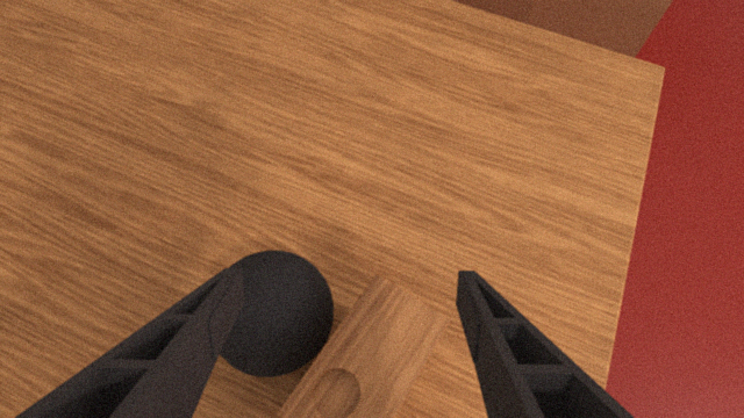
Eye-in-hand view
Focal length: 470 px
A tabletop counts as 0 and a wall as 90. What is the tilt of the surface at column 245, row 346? 49 degrees
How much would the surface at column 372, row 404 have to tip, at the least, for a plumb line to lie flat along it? 90 degrees
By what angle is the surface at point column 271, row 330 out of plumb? 55 degrees
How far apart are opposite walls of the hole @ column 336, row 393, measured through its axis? 0.021 metres
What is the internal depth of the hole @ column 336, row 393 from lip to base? 0.003 metres
